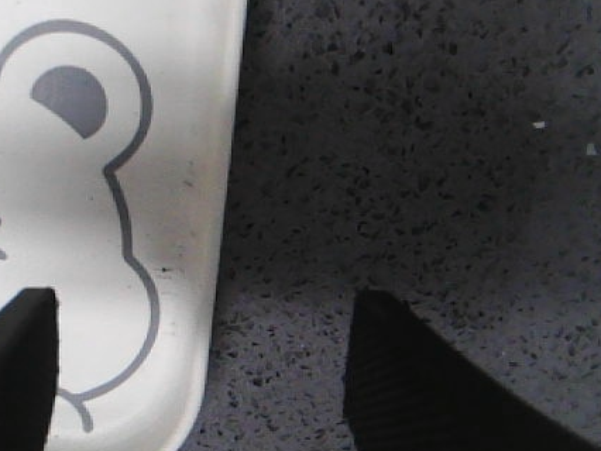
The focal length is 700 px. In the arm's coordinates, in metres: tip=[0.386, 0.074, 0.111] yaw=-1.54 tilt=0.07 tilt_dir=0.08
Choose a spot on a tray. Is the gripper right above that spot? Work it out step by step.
Tray: pixel (0, 33)
Spot straight below the gripper: (205, 241)
Error right in the picture ≈ -0.046 m
Error up in the picture ≈ 0.045 m
Picture right, in the arm's axes = (cos(yaw), sin(yaw)) = (cos(-1.54), sin(-1.54)) = (0.031, -1.000)
Picture up, in the arm's axes = (-sin(yaw), cos(yaw)) = (1.000, 0.031)
Move = error right × picture right + error up × picture up = -0.046 × (0.031, -1.000) + 0.045 × (1.000, 0.031) = (0.044, 0.047) m
Target = tip + move = (0.386, 0.074) + (0.044, 0.047) = (0.430, 0.121) m
Distance to move = √(0.044² + 0.047²) = 0.064 m
Lined up (within 0.02 m)? 0.064 ≥ 0.02, so no
